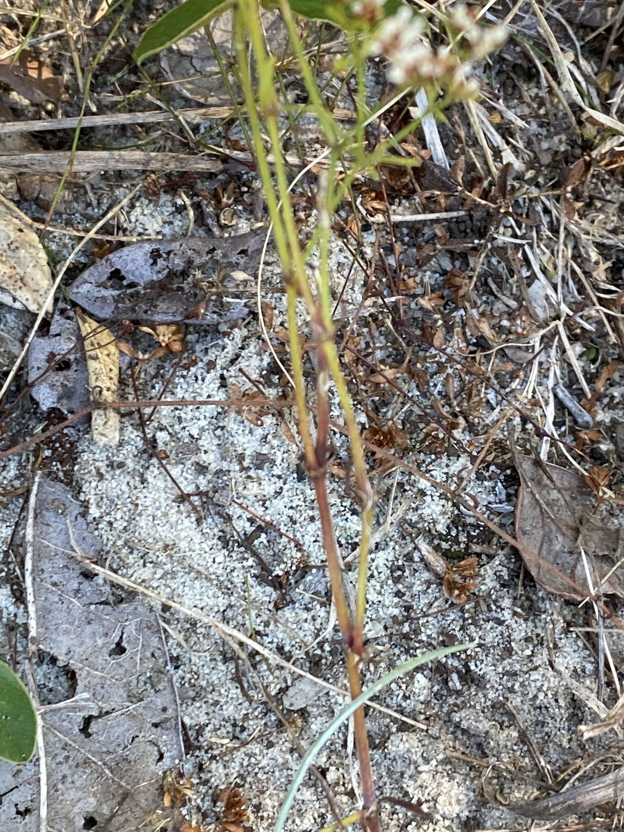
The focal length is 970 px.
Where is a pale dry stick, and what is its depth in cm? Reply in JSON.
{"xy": [232, 634], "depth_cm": 24.8}
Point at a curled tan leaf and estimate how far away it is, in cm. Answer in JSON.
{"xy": [100, 378], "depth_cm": 25.3}
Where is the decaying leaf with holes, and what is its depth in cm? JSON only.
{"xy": [169, 280], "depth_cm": 25.7}
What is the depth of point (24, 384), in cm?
25.6
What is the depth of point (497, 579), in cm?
25.9
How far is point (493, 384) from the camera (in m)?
0.27
